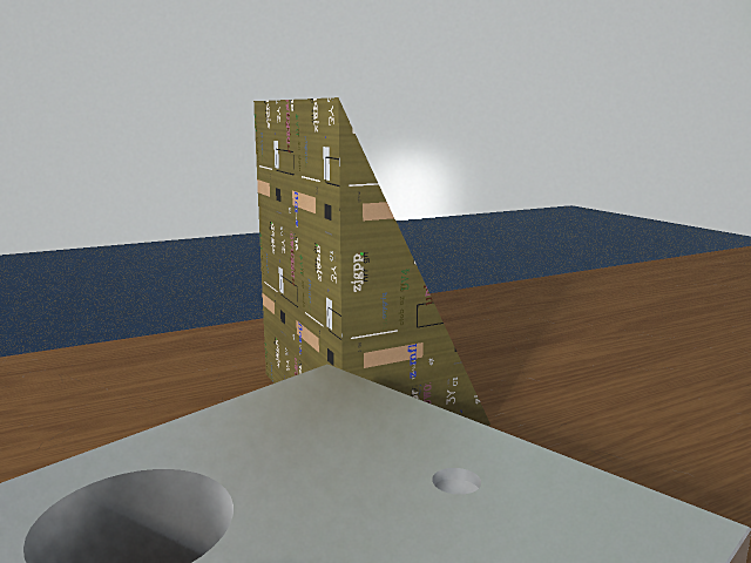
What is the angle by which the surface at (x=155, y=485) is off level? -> Around 90 deg
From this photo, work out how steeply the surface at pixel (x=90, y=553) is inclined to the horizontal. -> Around 90 deg
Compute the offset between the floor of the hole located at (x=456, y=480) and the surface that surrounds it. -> Around 3 millimetres
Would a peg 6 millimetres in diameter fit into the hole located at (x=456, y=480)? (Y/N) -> Y
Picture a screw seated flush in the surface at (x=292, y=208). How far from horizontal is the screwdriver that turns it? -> Around 0 deg
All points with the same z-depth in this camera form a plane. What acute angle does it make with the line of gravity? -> Around 15 deg
